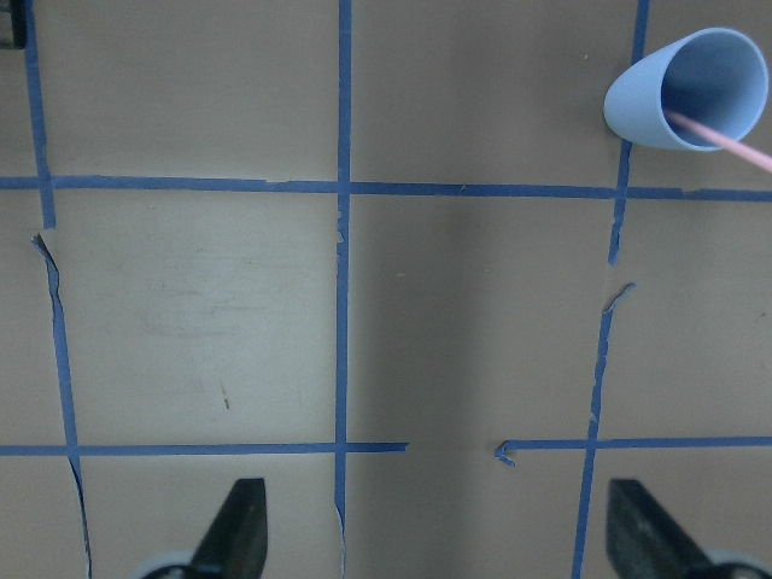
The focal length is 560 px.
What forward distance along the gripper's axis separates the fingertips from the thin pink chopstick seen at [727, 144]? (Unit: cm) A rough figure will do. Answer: approx. 24 centimeters
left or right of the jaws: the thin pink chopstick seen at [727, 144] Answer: right
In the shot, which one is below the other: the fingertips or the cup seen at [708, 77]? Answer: the fingertips
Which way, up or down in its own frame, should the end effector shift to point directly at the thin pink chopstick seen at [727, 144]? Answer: up
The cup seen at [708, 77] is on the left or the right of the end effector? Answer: right
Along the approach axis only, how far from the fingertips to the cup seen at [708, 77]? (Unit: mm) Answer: approx. 281 millimeters
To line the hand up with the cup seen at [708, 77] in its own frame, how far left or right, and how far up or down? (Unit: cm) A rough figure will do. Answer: 22 centimeters to the right, then 19 centimeters up
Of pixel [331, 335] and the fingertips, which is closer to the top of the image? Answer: pixel [331, 335]
